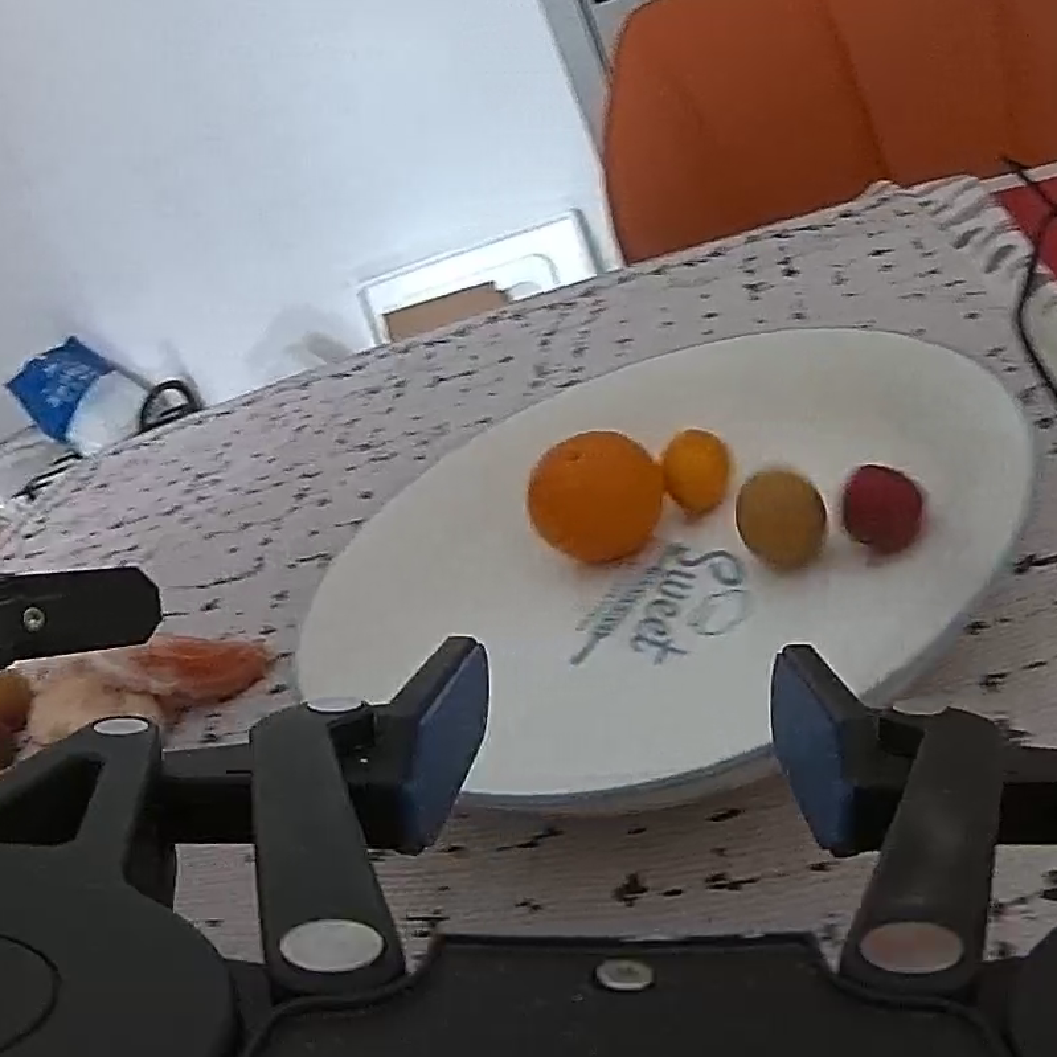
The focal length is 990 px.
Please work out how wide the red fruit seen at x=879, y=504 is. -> Just about 0.9in.
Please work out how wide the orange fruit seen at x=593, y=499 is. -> Just about 1.6in.
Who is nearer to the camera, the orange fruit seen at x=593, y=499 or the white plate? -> The white plate, by the look of it.
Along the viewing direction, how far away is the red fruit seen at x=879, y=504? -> Estimated at 9.9in.
